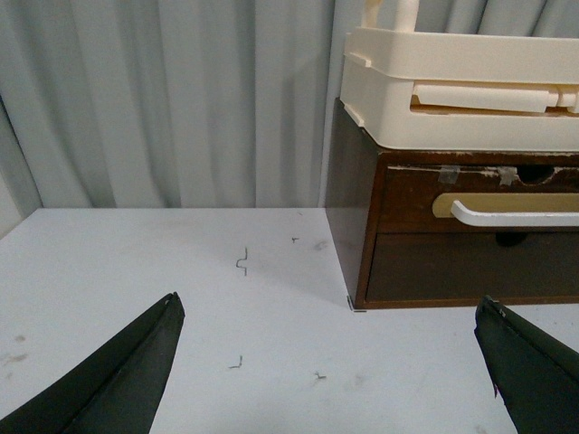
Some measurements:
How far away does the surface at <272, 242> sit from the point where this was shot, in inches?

23.9 in.

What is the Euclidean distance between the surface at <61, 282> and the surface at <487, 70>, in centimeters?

57.8 cm.

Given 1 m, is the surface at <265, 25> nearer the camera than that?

Yes.

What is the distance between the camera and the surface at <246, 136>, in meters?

0.624 m.

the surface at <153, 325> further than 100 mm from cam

No.

